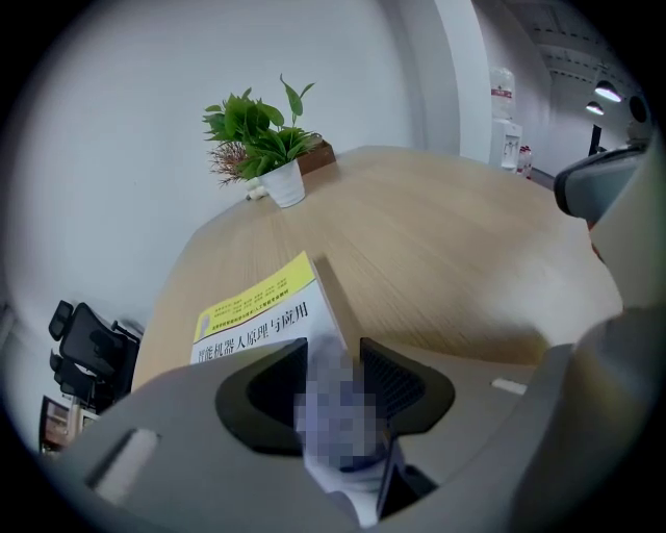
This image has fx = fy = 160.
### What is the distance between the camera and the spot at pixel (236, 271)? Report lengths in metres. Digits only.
0.253

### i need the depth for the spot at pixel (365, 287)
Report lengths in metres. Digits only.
0.157

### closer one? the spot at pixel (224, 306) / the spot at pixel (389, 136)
spot at pixel (224, 306)

